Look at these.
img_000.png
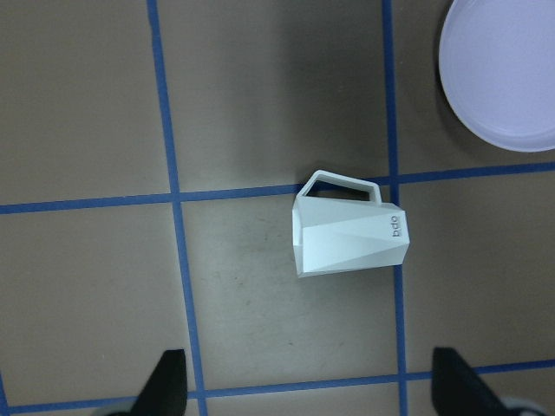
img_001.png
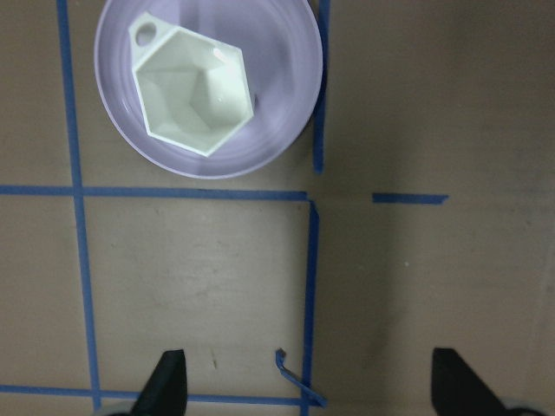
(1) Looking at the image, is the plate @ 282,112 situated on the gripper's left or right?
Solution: left
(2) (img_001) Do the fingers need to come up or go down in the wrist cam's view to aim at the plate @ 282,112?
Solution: up
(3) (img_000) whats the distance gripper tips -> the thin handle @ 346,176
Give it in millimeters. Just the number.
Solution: 284
